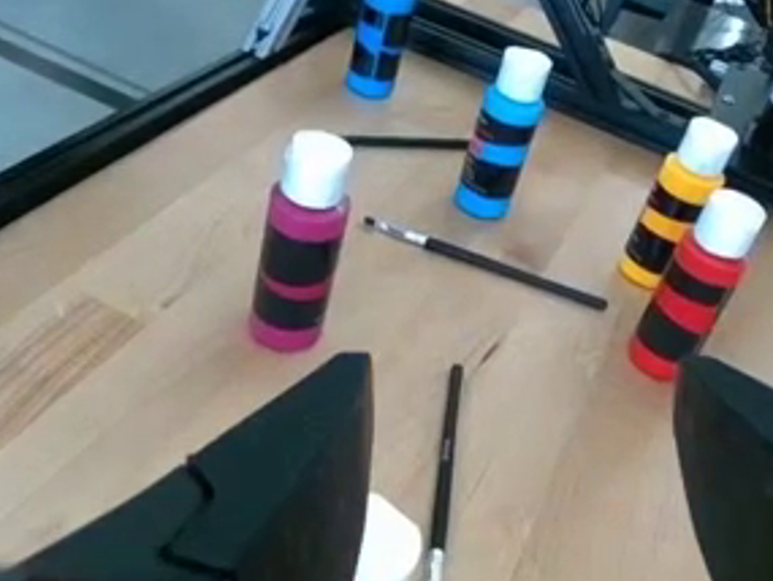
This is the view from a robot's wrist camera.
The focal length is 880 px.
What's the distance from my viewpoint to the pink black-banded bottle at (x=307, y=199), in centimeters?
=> 35.6 centimeters
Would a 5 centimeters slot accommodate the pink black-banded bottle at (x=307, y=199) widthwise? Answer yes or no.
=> Yes
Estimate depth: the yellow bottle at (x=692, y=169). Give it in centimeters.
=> 46.7 centimeters
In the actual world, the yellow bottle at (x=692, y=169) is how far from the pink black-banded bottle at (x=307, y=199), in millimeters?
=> 218 millimeters
